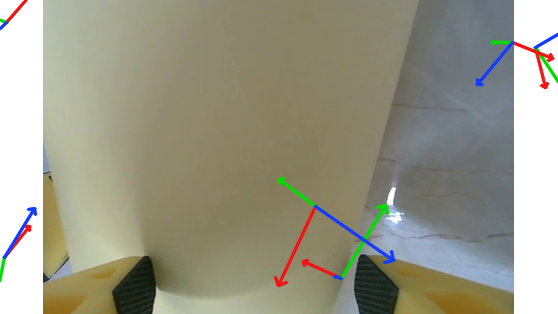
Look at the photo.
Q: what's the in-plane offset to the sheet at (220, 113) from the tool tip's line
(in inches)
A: Left by 0.3 inches, up by 1.8 inches.
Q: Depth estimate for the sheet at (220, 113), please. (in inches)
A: 2.9 inches.
